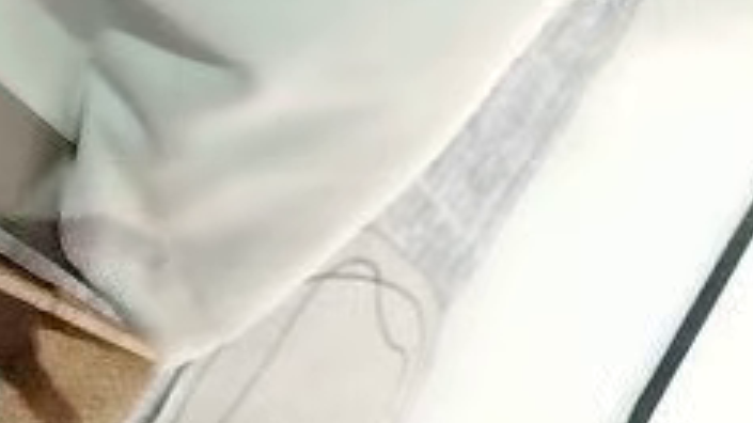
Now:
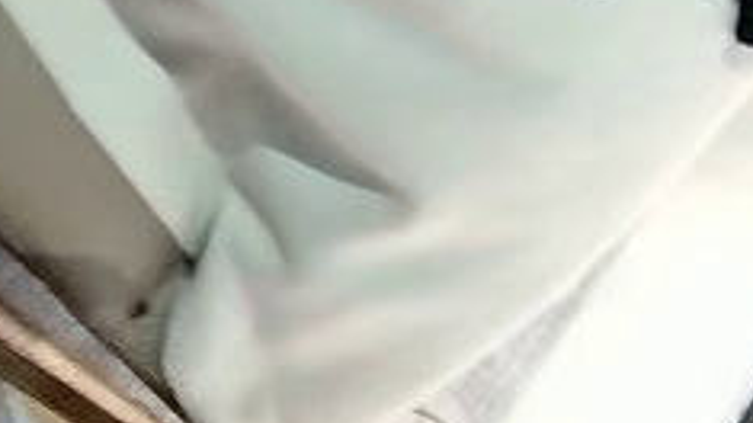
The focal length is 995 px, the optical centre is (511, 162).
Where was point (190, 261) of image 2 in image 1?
[71, 146]
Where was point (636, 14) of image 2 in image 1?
out of view
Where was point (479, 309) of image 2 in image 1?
[353, 173]
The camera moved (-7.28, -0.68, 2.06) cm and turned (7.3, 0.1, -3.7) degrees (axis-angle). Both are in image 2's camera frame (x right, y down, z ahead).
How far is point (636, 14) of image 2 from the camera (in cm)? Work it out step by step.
Same point in image 1: out of view, so can't triangulate
Depth by eye ~ 40.5 cm
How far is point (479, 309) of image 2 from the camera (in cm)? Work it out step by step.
Same point in image 1: (353, 173)
Lens distortion: small
With the camera's turn undone = (353, 173) rotated by (-7.3, -0.1, 3.7) degrees = (345, 290)
Disparity in x = 345 - 479 = -134 px
Pixels from centre = 345 - 511 = -166 px
Depth = (focal length * move right - pixels from centre * move ahead) / disparity = (995 * (-7.28) - (-166) * 2.06) / (-134) = (-7243.6 - (-341.96)) / (-134) = -6901.64 / (-134) = 51.5 cm
